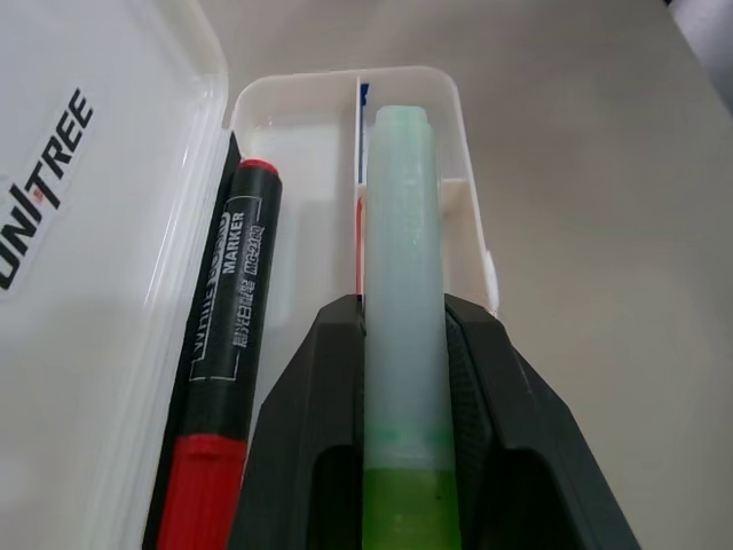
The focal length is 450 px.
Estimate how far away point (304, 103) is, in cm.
18.9
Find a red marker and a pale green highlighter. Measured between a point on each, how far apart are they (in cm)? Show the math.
Red marker: pixel (235, 332), depth ≈ 12.1 cm
Pale green highlighter: pixel (402, 264), depth ≈ 8.7 cm
Gap across the image ≈ 4.5 cm
Depth gap = 12.1 - 8.7 = 3.4 cm
Total distance = √(gap across the image² + depth gap²) = √(4.5² + 3.4²) = 5.6 cm
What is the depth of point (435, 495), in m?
0.07
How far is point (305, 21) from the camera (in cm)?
23.8
